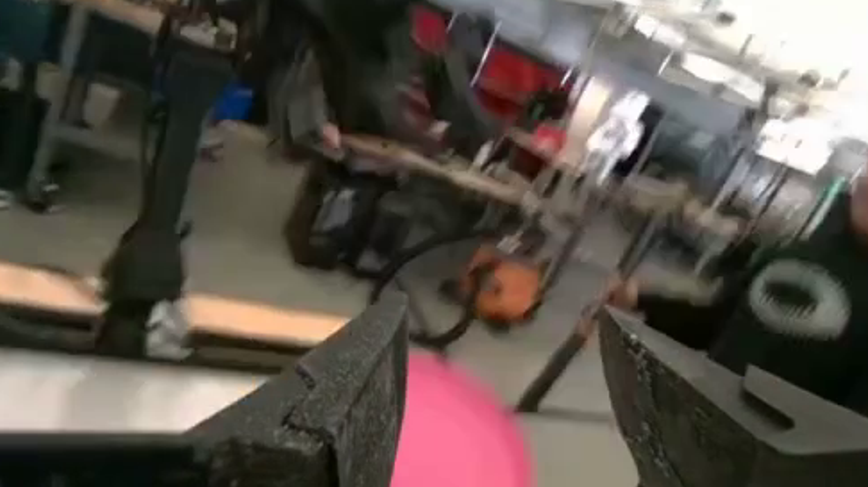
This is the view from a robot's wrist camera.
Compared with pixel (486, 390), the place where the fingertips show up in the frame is higher.
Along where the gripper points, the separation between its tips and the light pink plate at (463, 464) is 300 millimeters.
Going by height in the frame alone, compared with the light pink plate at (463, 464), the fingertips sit higher.
